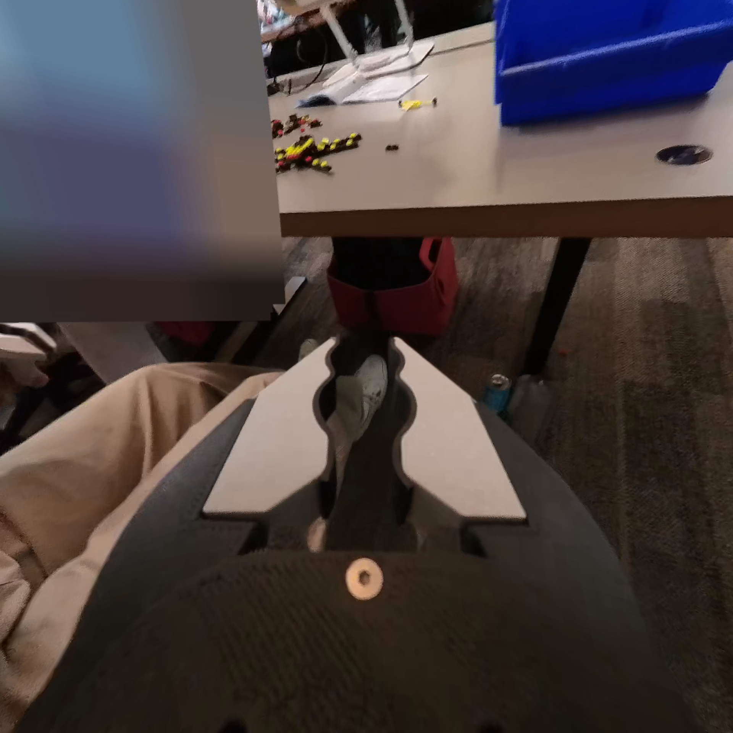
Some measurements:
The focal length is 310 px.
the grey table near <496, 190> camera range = 28.2 cm
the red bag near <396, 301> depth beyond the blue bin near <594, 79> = 66.6 cm
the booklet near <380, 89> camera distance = 56.1 cm
